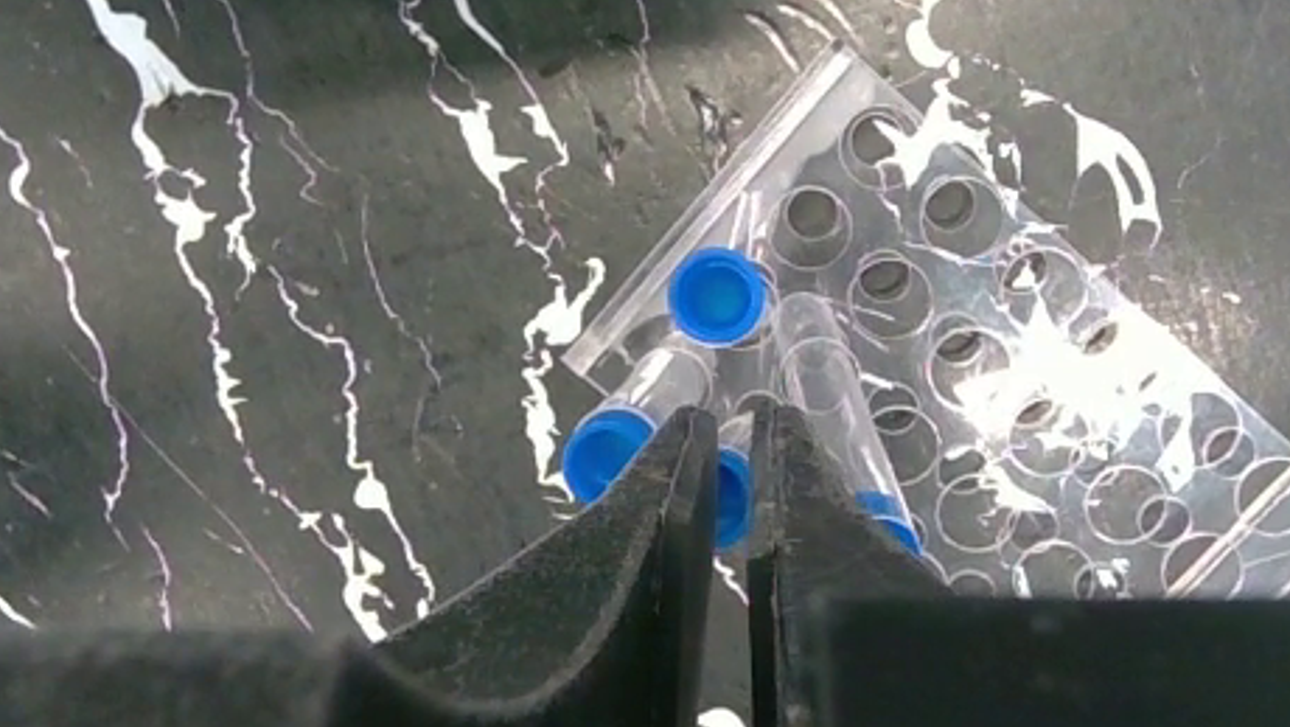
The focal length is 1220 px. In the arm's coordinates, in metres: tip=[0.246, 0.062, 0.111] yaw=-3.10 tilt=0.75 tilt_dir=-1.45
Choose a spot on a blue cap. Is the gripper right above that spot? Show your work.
Blue cap: at (716, 293)
Where the gripper would land: (779, 323)
Gap right in the picture: about -0.002 m
Gap up in the picture: about 0.016 m
Picture right, in the arm's axes = (cos(yaw), sin(yaw)) = (cos(-3.10), sin(-3.10)) = (-0.999, -0.042)
Picture up, in the arm's axes = (-sin(yaw), cos(yaw)) = (0.042, -0.999)
Move = gap right * picture right + gap up * picture up = -0.002 * (-0.999, -0.042) + 0.016 * (0.042, -0.999) = (0.003, -0.016) m
Goal = tip + move = (0.246, 0.062) + (0.003, -0.016) = (0.249, 0.046) m
Distance to move = sqrt(0.003^2 + (-0.016)^2) = 0.016 m
Lined up (within 0.02 m)? 0.016 < 0.02, so yes
